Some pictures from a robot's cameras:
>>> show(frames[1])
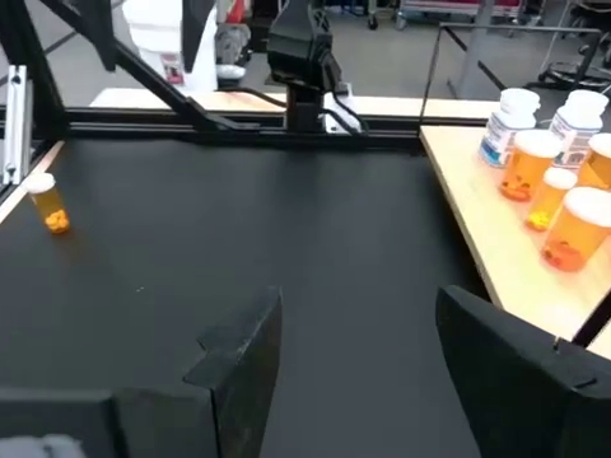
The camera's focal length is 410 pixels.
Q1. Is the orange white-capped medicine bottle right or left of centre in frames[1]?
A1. right

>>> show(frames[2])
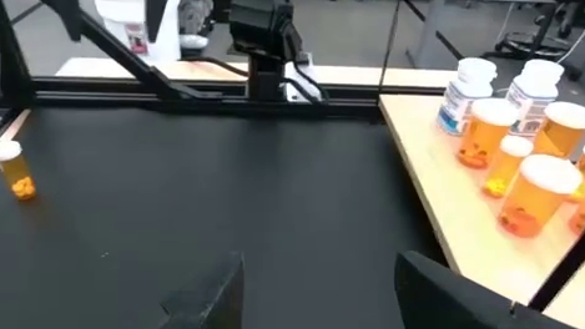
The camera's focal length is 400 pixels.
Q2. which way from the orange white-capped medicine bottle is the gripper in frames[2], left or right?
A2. left

